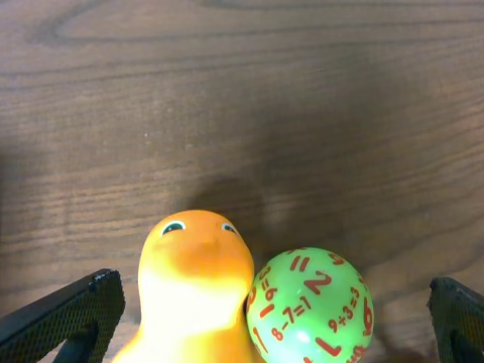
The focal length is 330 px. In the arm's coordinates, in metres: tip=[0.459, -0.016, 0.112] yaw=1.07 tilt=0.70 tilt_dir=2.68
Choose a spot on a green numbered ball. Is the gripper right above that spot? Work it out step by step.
Green numbered ball: pixel (311, 317)
Going straight down, the gripper lands at: (277, 288)
Gap right in the picture ≈ 0.016 m
Gap up in the picture ≈ -0.012 m
Picture right, in the arm's axes = (cos(yaw), sin(yaw)) = (cos(1.07), sin(1.07)) = (0.480, 0.877)
Picture up, in the arm's axes = (-sin(yaw), cos(yaw)) = (-0.877, 0.480)
Move = gap right · picture right + gap up · picture up = 0.016 · (0.480, 0.877) + (-0.012) · (-0.877, 0.480) = (0.018, 0.008) m
New position = tip + move = (0.459, -0.016) + (0.018, 0.008) = (0.477, -0.008) m
Length of the move = √(0.018² + 0.008²) = 0.01970 m
Lined up (within 0.02 m)? 0.01970 < 0.02, so yes
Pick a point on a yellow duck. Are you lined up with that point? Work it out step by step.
Yellow duck: pixel (197, 262)
Going straight down, the gripper lands at: (277, 288)
Gap right in the picture ≈ -0.037 m
Gap up in the picture ≈ 0.012 m
Picture right, in the arm's axes = (cos(yaw), sin(yaw)) = (cos(1.07), sin(1.07)) = (0.480, 0.877)
Picture up, in the arm's axes = (-sin(yaw), cos(yaw)) = (-0.877, 0.480)
Move = gap right · picture right + gap up · picture up = -0.037 · (0.480, 0.877) + 0.012 · (-0.877, 0.480) = (-0.028, -0.027) m
New position = tip + move = (0.459, -0.016) + (-0.028, -0.027) = (0.431, -0.043) m
Length of the move = √((-0.028)² + (-0.027)²) = 0.039 m
Lined up (within 0.02 m)? 0.039 ≥ 0.02, so no
